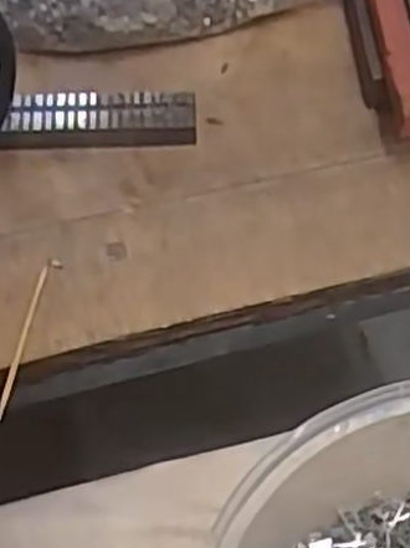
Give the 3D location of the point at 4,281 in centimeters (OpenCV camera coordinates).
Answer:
(-6.7, 0.3, 30.6)

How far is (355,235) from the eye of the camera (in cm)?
31.0

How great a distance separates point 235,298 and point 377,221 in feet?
0.200

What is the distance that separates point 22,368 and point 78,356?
0.71 inches

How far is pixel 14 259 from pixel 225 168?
0.272 ft

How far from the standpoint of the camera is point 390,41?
12.99 inches

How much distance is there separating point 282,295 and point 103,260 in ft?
0.207

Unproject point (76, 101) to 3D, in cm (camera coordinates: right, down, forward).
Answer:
(-4.6, -6.2, 34.0)

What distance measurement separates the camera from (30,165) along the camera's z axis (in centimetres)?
33.7

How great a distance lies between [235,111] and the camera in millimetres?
353

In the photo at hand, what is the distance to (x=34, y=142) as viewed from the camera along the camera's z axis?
13.35 inches

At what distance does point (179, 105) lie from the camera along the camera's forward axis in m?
0.339

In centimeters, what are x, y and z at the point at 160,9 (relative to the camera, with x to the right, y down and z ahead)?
(-1.6, -10.2, 36.0)

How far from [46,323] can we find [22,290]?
18 mm

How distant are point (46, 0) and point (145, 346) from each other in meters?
0.143

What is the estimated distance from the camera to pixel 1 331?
294mm

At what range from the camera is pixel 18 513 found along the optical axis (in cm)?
29.4

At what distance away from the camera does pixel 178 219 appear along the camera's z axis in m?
0.323
